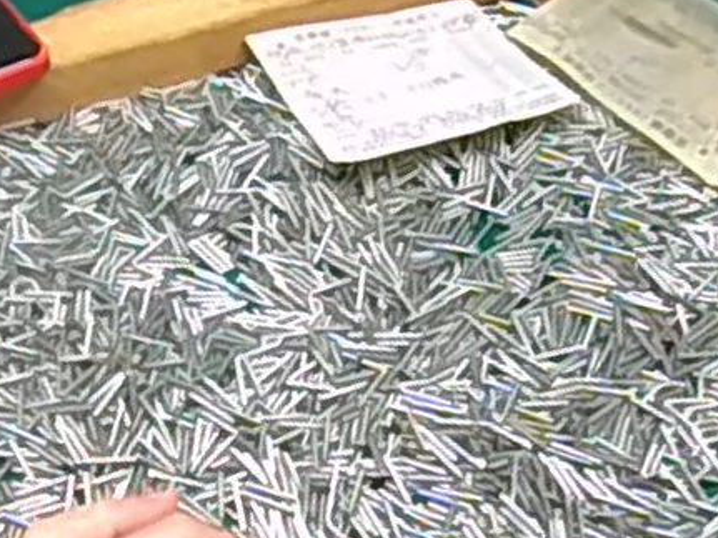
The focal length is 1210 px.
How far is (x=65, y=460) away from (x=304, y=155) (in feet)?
0.504

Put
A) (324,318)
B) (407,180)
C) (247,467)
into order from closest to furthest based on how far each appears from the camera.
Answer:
1. (247,467)
2. (324,318)
3. (407,180)

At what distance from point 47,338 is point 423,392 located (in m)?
0.131

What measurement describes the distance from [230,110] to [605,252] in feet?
0.518

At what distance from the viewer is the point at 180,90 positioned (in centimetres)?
49.6

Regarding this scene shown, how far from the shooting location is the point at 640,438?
0.409m

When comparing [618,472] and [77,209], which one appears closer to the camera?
[618,472]

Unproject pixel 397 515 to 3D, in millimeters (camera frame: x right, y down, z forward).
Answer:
(12, 78, 380)

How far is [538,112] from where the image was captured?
0.486 metres

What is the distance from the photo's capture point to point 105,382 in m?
0.404

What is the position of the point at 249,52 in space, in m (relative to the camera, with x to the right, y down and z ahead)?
(-0.046, -0.090, 0.505)

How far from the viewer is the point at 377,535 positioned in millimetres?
377

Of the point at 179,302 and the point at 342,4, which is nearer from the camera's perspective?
the point at 179,302

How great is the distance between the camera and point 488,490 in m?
0.390

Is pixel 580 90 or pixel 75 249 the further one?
pixel 580 90

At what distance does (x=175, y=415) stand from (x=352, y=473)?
62mm

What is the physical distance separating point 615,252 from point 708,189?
0.180 ft

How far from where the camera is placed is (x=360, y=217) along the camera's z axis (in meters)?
0.462

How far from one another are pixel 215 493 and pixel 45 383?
0.071 m

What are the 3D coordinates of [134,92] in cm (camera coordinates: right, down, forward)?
(-9.2, -7.2, 49.4)

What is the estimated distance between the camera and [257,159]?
470 mm

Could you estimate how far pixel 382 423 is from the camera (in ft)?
1.308

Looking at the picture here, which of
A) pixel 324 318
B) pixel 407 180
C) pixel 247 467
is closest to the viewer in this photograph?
pixel 247 467
